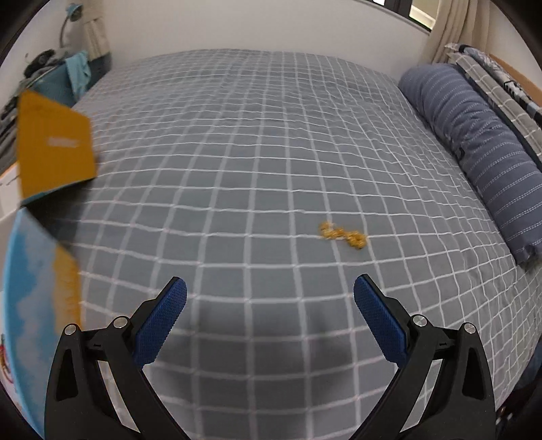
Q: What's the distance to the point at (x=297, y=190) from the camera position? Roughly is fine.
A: approximately 0.28 metres
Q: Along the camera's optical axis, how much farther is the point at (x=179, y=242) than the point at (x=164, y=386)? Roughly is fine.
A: approximately 0.09 metres
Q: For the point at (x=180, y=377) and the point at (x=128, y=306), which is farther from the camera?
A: the point at (x=128, y=306)
